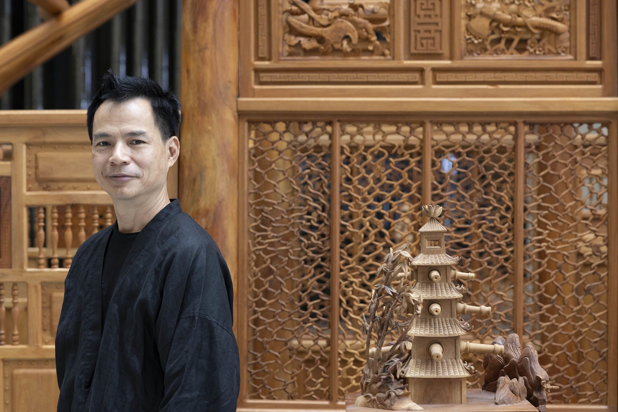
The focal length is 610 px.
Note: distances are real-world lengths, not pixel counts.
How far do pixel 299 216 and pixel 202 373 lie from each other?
151 centimetres

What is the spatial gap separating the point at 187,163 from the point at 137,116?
1169 mm

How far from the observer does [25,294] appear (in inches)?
104

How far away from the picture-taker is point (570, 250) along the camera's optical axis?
2.61 metres

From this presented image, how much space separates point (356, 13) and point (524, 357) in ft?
5.06

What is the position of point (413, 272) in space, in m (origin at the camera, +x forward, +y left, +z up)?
(1.94, -0.33, -0.21)

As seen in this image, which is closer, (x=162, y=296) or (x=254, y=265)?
(x=162, y=296)

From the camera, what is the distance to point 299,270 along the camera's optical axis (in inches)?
112

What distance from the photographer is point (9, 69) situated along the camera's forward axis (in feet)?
11.8

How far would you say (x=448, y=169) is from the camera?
10.1 feet

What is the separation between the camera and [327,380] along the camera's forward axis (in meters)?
2.76

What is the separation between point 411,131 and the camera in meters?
2.62

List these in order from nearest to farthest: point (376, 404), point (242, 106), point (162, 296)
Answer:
point (162, 296) → point (376, 404) → point (242, 106)

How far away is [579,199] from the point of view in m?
2.60

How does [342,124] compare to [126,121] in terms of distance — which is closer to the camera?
[126,121]

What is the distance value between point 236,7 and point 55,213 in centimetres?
117

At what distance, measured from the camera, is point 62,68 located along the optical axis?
14.1 feet

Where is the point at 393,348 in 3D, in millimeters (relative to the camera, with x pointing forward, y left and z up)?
(1818, -251, -423)

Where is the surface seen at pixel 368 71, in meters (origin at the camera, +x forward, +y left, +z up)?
(2.62, -0.25, 0.58)

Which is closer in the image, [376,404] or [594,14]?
[376,404]

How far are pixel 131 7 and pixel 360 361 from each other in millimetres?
3100

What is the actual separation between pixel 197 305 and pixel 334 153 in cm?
142

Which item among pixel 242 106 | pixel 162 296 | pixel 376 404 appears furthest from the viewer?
pixel 242 106
